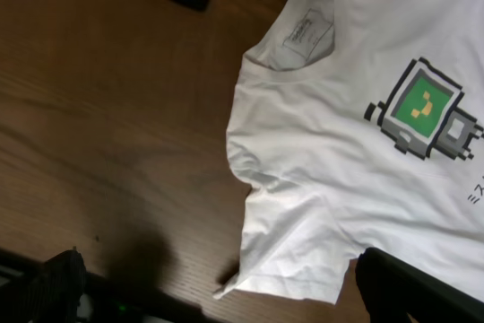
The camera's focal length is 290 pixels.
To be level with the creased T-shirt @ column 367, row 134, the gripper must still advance 10.3 inches.
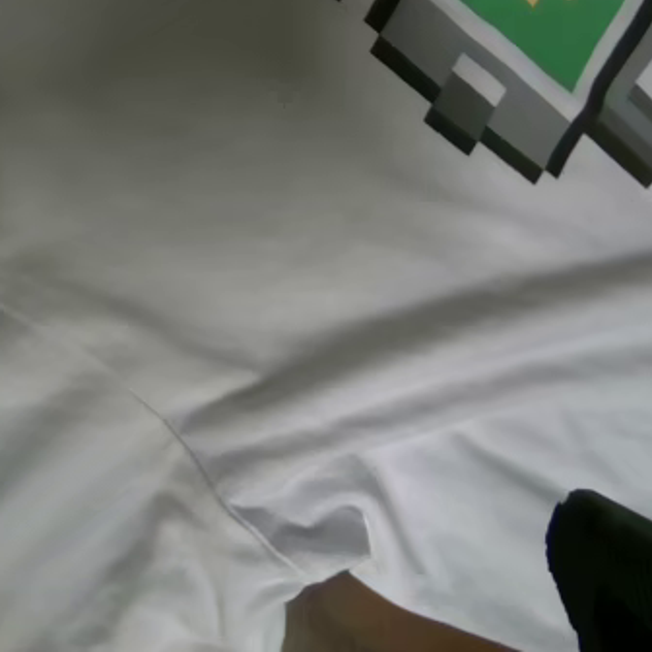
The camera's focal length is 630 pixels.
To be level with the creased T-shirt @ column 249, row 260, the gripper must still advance 4.1 inches.
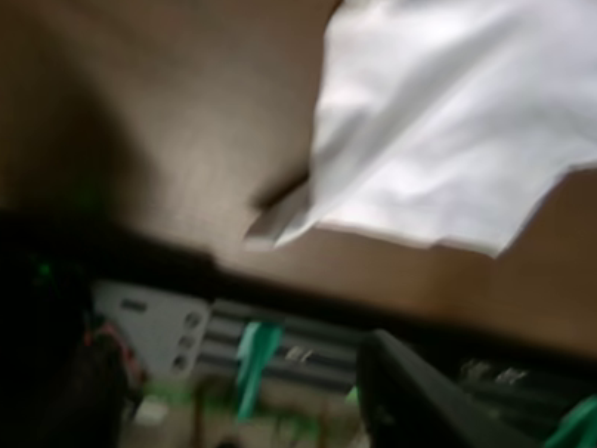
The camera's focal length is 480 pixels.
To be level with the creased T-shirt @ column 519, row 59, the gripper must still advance 6.2 inches.
